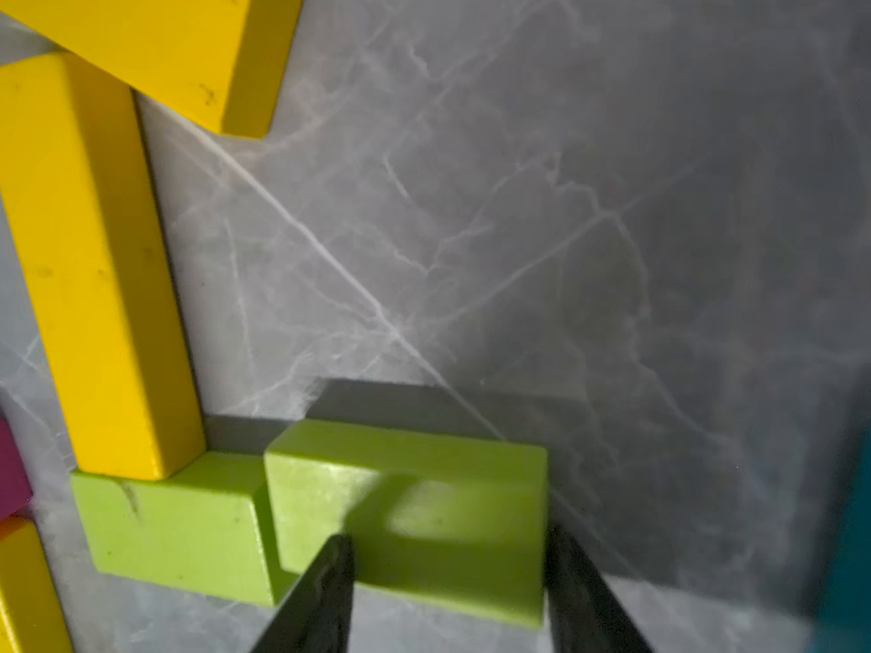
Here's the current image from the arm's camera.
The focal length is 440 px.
Query: From the camera's perspective on the wrist, up or down to point at the end green block at <400, 489>?
[a] up
[b] down
Result: a
Query: Q: lateral offset of the end green block at <400, 489> from the end effector's fingertips. Report lengths in centimeters.
Result: 0.7 centimeters to the left
